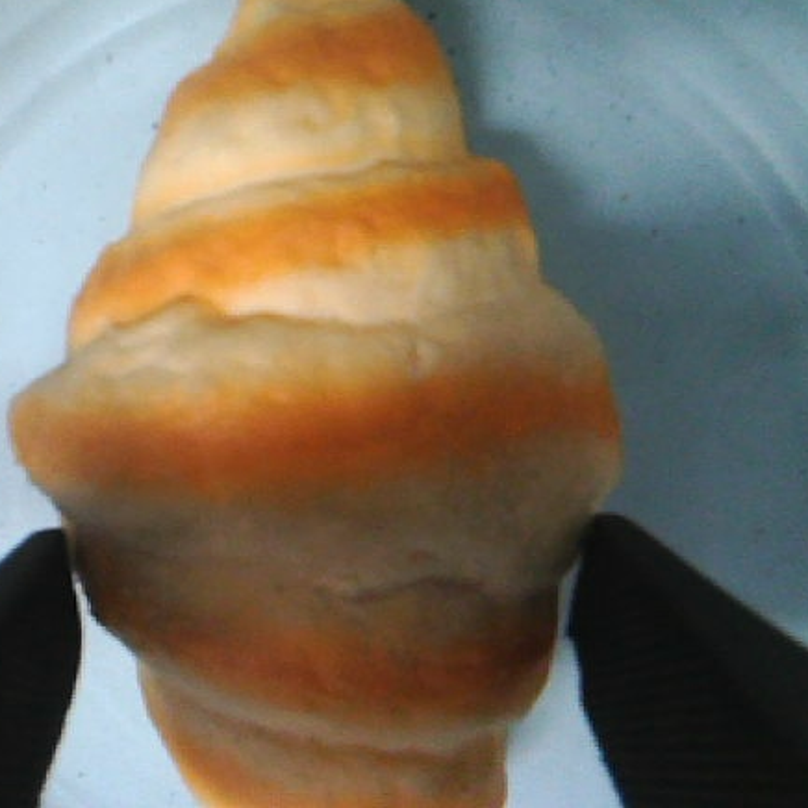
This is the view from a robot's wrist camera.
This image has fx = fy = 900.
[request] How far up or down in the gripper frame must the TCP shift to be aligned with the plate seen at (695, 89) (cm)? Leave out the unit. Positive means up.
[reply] +5.8
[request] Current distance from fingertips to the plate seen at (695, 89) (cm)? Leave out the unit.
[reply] 9.3
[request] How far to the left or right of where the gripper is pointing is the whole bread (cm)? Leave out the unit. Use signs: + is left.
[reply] +0.2
